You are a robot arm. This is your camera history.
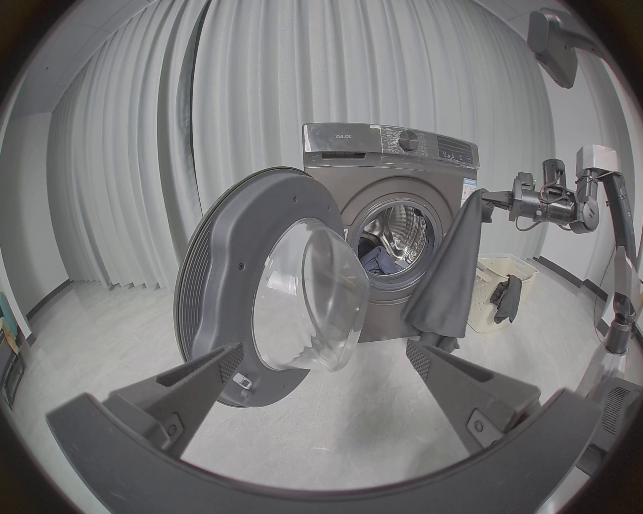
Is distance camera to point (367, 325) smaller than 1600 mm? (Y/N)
Y

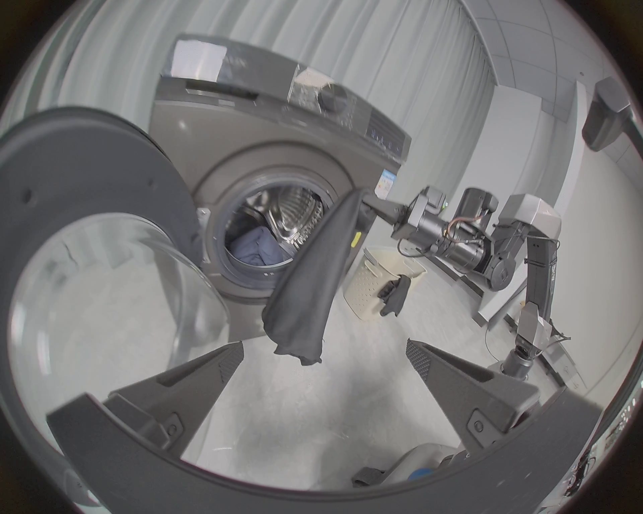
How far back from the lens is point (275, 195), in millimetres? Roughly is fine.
630 mm

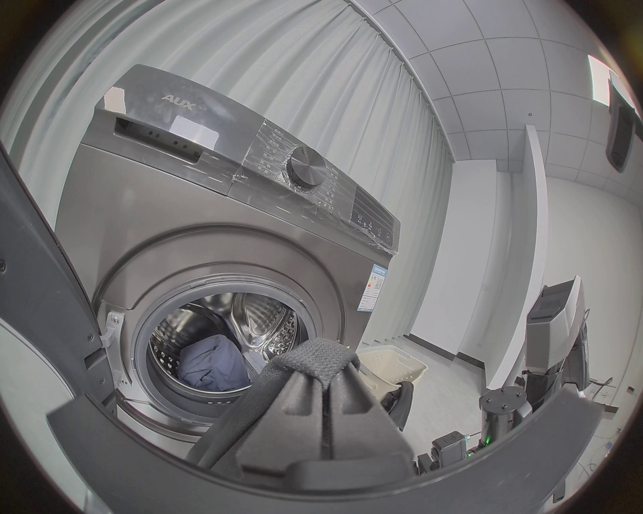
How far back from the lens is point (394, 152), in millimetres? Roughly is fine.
1199 mm

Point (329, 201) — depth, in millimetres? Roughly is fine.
259 mm

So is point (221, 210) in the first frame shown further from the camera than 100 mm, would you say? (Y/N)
Y

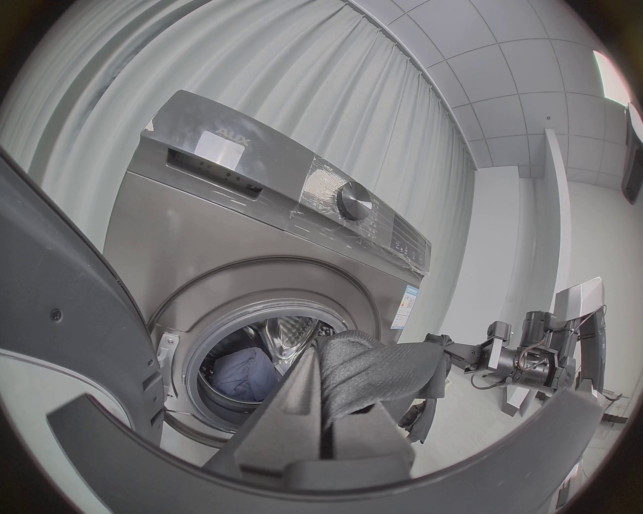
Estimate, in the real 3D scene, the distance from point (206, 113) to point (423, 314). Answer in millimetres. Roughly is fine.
2087 mm

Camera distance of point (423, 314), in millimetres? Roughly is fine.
1635 mm

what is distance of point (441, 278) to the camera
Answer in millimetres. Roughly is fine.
1690 mm

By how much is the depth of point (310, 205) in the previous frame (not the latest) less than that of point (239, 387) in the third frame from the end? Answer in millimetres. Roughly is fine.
217 mm

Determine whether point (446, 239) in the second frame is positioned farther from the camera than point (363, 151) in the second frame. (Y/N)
N

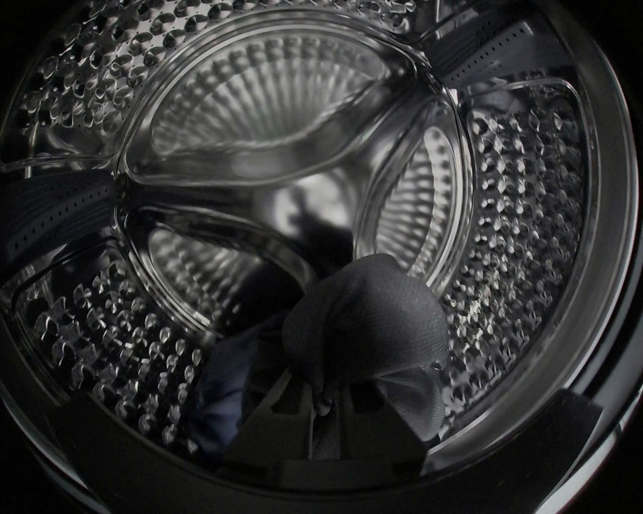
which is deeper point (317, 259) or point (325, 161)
Point (317, 259)

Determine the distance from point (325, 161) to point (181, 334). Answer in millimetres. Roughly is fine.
286 mm

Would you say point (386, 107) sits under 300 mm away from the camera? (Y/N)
Y

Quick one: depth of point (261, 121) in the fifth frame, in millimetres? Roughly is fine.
133 mm

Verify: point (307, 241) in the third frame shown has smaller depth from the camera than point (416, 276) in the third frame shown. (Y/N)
Y

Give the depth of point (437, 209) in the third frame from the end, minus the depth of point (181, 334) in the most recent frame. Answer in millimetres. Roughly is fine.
1739 mm

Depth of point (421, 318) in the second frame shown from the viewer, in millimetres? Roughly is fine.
1105 mm

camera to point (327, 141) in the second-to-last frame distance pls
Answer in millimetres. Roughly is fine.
816 mm

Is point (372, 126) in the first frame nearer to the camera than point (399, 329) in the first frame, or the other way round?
Point (372, 126) in the first frame

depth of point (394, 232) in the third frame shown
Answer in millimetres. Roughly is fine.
389 mm

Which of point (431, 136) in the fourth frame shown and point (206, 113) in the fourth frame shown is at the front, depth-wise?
Point (206, 113) in the fourth frame shown

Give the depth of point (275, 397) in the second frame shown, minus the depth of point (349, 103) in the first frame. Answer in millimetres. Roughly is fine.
-306 mm

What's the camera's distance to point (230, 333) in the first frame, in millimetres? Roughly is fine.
168 mm

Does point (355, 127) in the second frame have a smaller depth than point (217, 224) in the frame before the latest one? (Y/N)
N

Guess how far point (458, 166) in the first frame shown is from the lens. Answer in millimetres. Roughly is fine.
423 mm

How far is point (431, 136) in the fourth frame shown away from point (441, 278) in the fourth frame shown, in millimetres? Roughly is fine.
1483 mm

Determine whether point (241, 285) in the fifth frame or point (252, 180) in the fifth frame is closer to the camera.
Point (252, 180) in the fifth frame

